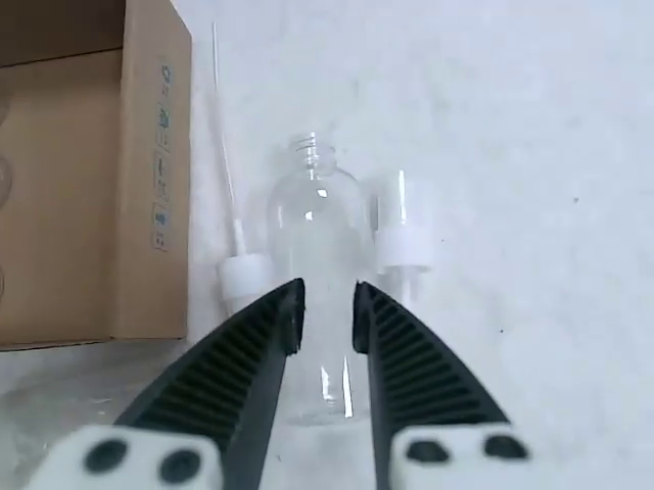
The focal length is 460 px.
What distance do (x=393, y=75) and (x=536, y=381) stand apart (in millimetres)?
166

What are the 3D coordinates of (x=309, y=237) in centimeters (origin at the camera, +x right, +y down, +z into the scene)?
(-1.4, -0.4, 23.4)

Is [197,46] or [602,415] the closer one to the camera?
[602,415]

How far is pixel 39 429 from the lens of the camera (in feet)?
0.747

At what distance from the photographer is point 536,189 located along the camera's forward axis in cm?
21.8

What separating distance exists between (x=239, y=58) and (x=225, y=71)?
0.011 m

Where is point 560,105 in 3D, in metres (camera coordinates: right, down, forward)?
(0.109, -0.068, 0.226)

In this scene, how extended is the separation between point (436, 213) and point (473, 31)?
10.4 centimetres

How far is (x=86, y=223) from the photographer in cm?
24.7

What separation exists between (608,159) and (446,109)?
79 millimetres

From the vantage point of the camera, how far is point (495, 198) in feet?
0.721

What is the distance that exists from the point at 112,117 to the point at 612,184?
264 millimetres

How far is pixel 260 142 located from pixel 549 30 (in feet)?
0.528

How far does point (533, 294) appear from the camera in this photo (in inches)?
8.14

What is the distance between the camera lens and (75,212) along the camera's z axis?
0.249m

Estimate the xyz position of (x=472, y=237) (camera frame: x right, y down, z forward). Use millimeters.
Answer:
(64, -4, 217)

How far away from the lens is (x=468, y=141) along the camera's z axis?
229 millimetres

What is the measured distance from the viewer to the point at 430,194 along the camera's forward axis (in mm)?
225

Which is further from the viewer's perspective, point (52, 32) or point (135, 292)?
point (52, 32)

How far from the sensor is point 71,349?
0.783ft
